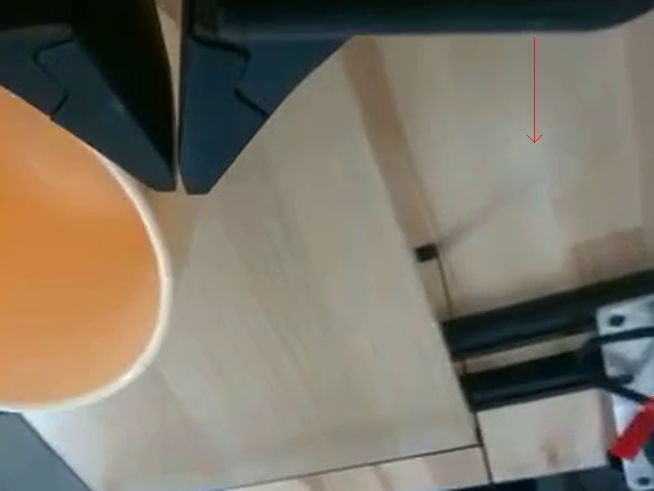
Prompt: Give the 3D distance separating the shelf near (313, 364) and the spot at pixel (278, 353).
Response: The 3D distance between the shelf near (313, 364) and the spot at pixel (278, 353) comes to 16 millimetres.

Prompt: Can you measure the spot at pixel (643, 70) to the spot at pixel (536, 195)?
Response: Measured point to point, the spot at pixel (643, 70) and the spot at pixel (536, 195) are 80 millimetres apart.

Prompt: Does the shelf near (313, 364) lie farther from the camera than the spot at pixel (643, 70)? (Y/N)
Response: N

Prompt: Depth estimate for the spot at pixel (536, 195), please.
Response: Along the camera's viewing axis, the spot at pixel (536, 195) is 379 millimetres out.

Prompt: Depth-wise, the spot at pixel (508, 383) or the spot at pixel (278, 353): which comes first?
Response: Between the spot at pixel (508, 383) and the spot at pixel (278, 353), the one closer to the camera is the spot at pixel (278, 353).

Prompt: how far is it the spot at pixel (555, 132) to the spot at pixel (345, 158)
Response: Measured point to point, the spot at pixel (555, 132) and the spot at pixel (345, 158) are 198 millimetres apart.

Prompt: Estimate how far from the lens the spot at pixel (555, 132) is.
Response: The distance from the camera to the spot at pixel (555, 132) is 357 millimetres.

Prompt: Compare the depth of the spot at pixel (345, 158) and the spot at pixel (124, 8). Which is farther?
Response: Of the two, the spot at pixel (345, 158) and the spot at pixel (124, 8), the farther is the spot at pixel (345, 158).

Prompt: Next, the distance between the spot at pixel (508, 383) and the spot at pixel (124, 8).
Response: The 3D distance between the spot at pixel (508, 383) and the spot at pixel (124, 8) comes to 416 millimetres.

